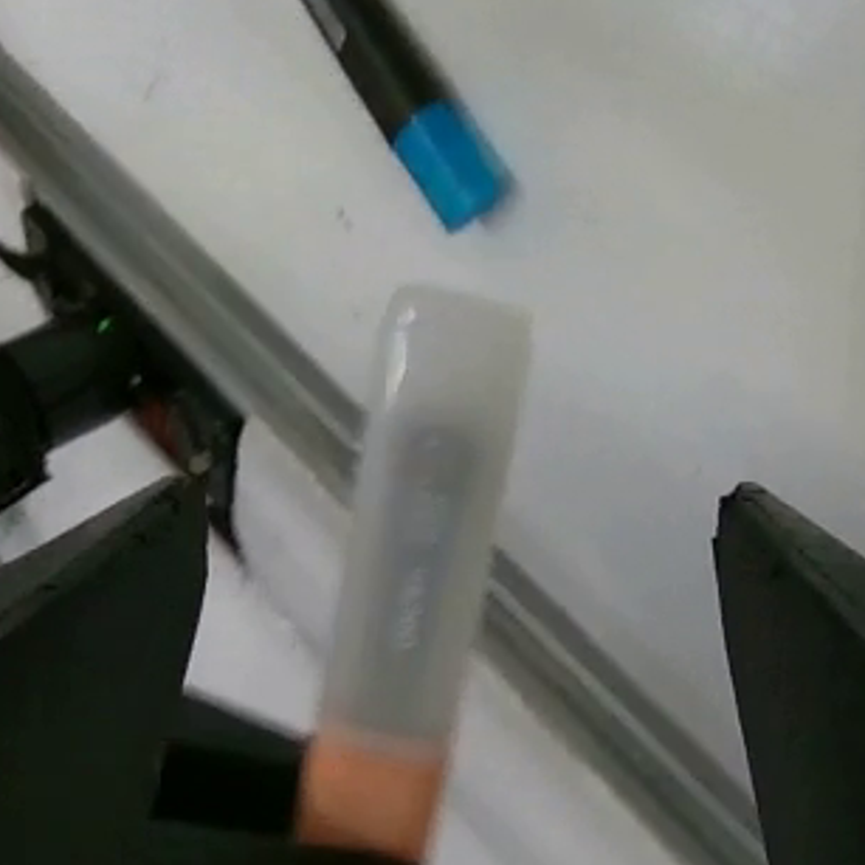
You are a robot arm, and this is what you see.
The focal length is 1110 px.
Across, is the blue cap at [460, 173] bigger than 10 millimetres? Yes
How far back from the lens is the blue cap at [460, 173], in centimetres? Roughly 33 centimetres from the viewpoint.
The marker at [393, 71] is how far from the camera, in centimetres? Roughly 33 centimetres from the viewpoint.
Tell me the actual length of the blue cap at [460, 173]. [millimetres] Estimated 35 millimetres.
